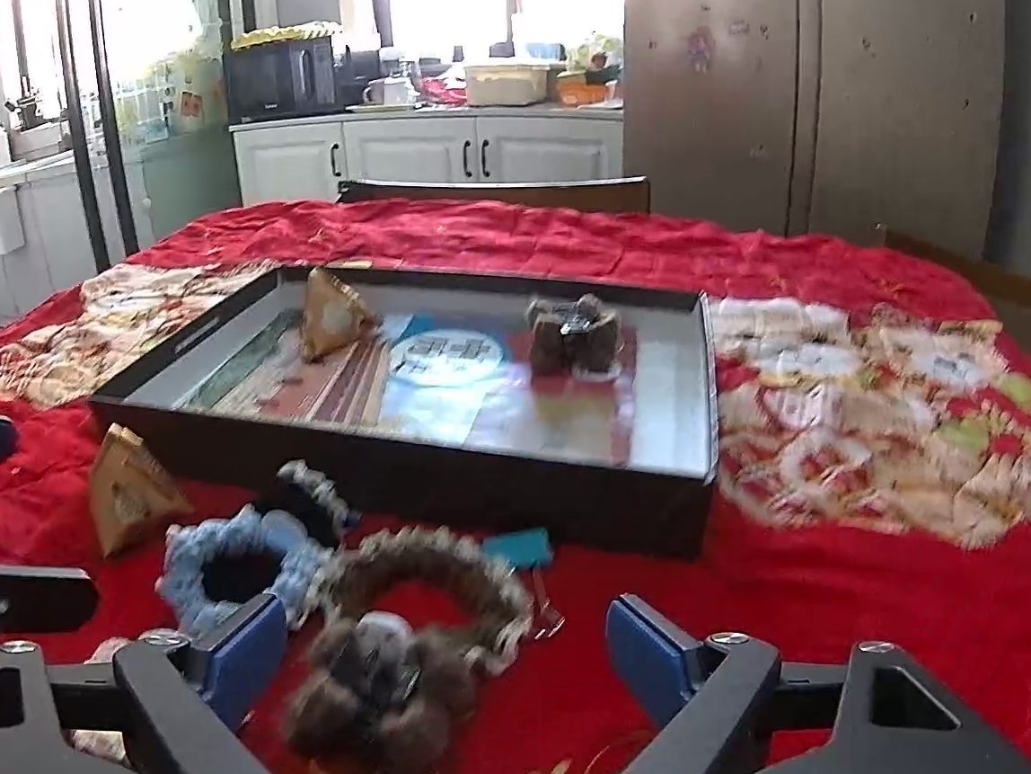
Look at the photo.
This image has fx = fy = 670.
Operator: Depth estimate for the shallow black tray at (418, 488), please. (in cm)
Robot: 28.8 centimeters, roughly.
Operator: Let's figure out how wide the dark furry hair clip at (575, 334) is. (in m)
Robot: 0.053 meters wide.
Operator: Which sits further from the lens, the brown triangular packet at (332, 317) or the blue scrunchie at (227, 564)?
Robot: It's the brown triangular packet.
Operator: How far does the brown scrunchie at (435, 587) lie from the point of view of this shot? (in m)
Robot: Depth: 0.261 meters.
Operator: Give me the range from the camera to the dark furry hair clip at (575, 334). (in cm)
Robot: I'd estimate 38.5 centimeters.
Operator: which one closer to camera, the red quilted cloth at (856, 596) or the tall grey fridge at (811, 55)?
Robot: The red quilted cloth, it seems.
